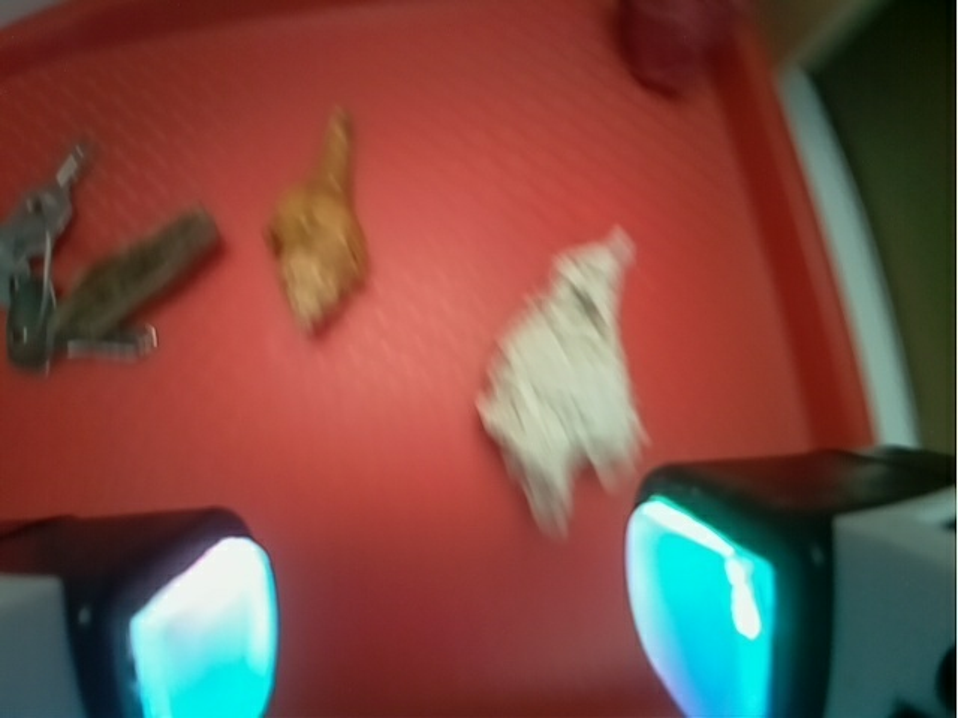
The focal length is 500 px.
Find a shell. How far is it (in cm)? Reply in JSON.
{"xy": [316, 241], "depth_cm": 15.0}
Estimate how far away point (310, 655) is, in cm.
15.9
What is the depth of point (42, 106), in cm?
17.3
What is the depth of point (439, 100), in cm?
18.8
